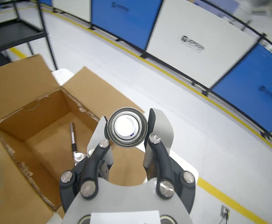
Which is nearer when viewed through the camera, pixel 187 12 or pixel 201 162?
pixel 201 162

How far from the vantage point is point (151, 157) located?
0.085 metres

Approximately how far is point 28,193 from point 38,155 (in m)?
0.217

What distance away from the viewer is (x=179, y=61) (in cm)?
203.0

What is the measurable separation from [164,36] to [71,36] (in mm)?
1797

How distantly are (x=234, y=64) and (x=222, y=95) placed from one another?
0.593 metres

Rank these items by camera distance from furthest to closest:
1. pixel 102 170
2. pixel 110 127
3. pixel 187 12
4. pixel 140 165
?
pixel 187 12
pixel 140 165
pixel 110 127
pixel 102 170

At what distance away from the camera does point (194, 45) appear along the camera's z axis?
5.711ft

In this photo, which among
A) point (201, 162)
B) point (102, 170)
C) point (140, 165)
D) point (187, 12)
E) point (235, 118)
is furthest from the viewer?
point (235, 118)

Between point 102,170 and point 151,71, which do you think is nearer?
point 102,170

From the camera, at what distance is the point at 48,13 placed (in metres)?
2.331

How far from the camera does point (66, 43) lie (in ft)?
5.793

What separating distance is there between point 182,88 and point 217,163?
124.4cm

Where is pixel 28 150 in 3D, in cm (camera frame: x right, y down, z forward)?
(-39.1, 14.3, 34.9)

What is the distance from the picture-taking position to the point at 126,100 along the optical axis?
1.215 ft

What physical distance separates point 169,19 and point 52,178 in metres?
2.381

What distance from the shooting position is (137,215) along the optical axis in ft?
0.162

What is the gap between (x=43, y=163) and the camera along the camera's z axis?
1.161 ft

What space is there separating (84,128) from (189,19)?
2149 millimetres

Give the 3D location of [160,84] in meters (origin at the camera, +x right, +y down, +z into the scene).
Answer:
(0.407, -0.442, 1.823)

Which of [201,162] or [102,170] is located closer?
[102,170]

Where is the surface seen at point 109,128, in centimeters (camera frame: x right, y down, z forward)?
(-2.7, 1.7, 10.3)

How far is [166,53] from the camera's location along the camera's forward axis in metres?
2.049
